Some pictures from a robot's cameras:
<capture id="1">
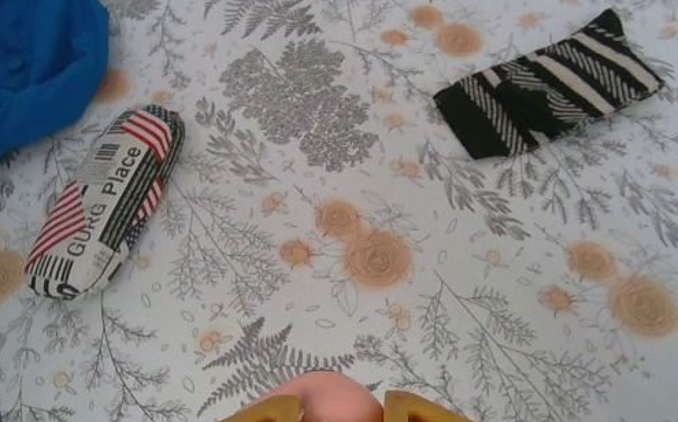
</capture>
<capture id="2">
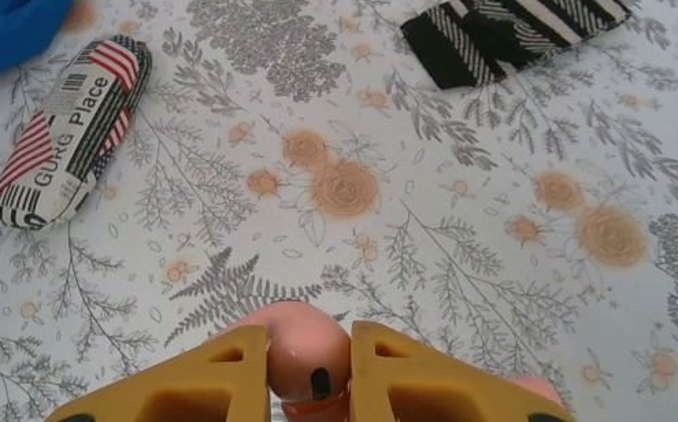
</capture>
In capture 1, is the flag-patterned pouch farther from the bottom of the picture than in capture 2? no
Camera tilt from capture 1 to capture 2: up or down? down
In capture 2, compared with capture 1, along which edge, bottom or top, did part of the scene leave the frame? top
